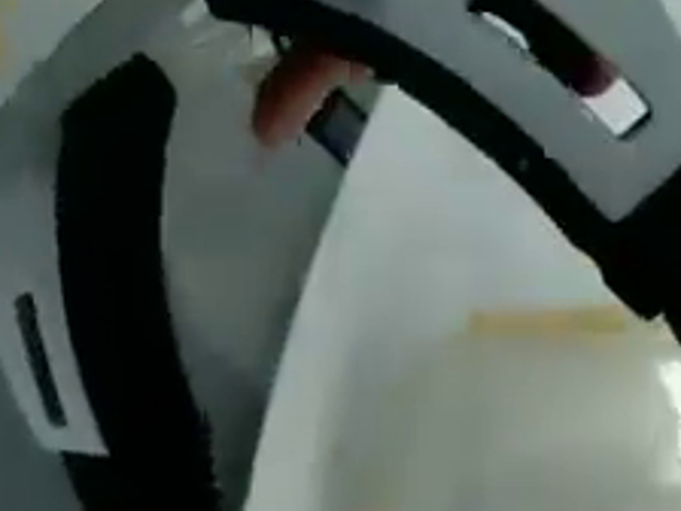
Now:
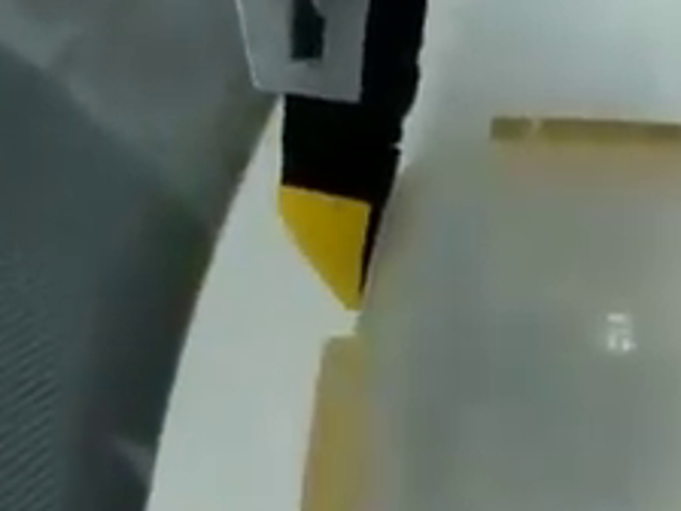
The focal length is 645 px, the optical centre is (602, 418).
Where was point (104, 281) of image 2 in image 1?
hidden
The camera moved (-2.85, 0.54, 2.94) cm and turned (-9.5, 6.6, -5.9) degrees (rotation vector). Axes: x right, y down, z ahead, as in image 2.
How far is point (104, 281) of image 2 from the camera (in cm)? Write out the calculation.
Same point in image 1: hidden, so can't triangulate
Depth by eye: about 19.3 cm
